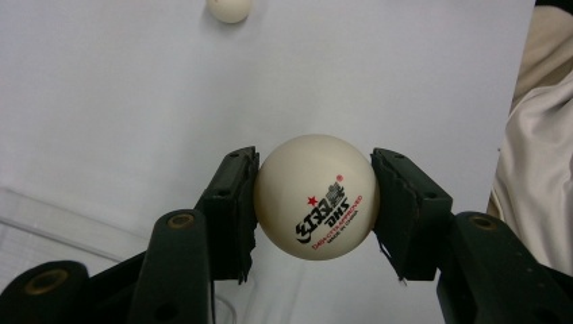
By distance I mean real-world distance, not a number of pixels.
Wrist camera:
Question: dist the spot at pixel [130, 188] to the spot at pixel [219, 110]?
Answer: About 0.105 meters.

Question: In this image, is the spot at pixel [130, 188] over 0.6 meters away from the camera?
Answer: No.

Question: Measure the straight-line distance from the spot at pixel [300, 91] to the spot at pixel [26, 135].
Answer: About 0.256 meters.

